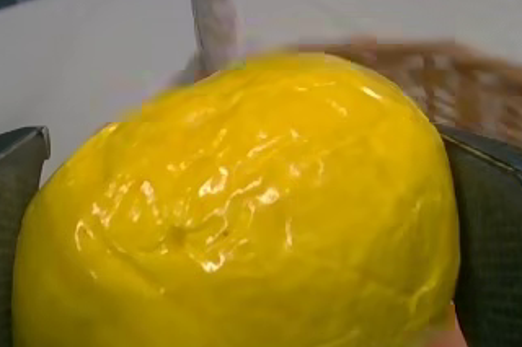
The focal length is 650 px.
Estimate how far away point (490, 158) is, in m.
0.08
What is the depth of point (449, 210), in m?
0.08
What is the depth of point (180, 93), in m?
0.09
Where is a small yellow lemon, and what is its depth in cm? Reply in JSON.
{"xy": [238, 258], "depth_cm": 6.9}
